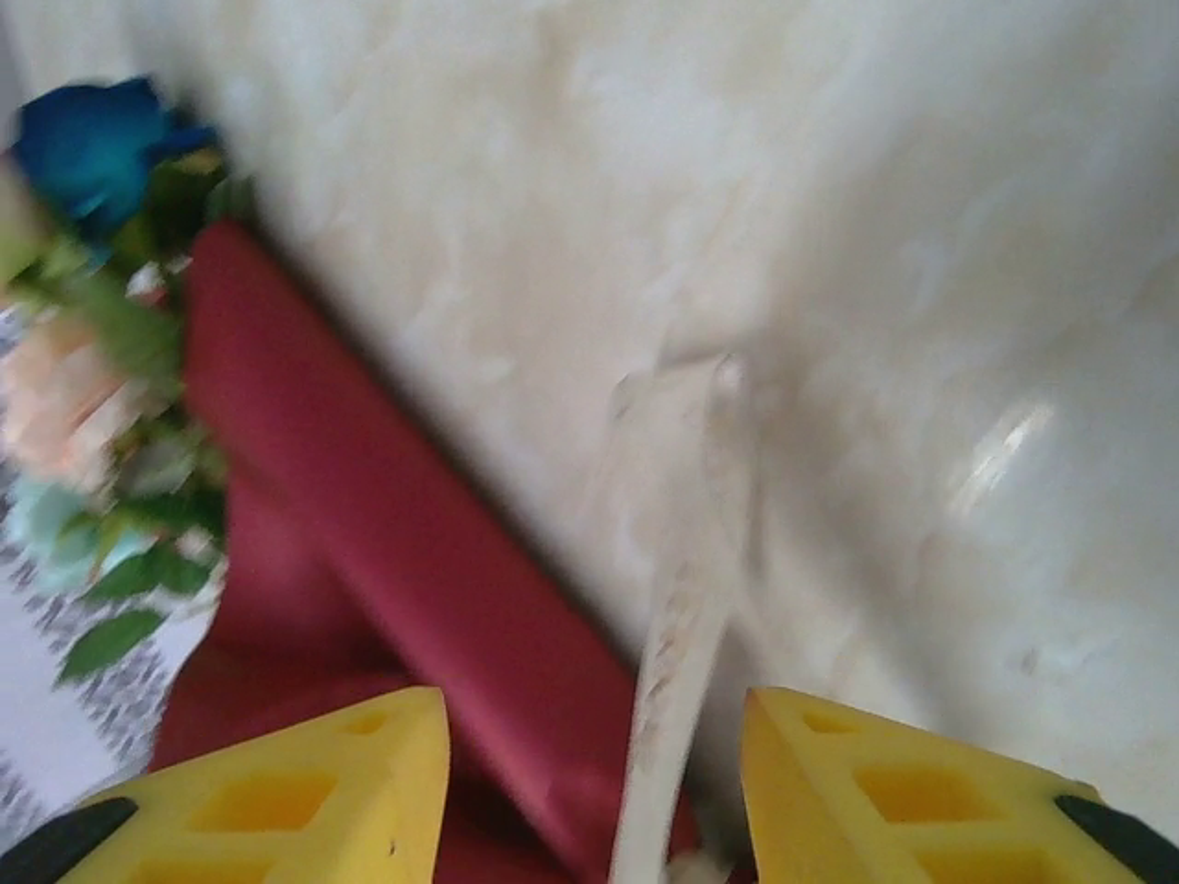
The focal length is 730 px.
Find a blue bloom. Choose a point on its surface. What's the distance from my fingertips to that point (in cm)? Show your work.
Where the fingertips would meet: at (594, 723), depth ≈ 9.3 cm
Blue bloom: at (93, 142), depth ≈ 22.8 cm
Ahead = object depth − fingertip depth = 22.8 − 9.3 = 13.5 cm
Right of the fingertips ≈ -15.8 cm
Down from the fingertips ≈ -13.3 cm
Distance = √(ahead² + right² + down²) = √(13.5² + (-15.8)² + (-13.3)²) = 24.7 cm
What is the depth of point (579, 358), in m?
0.18
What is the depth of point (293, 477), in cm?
22.2
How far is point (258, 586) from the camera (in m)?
0.24
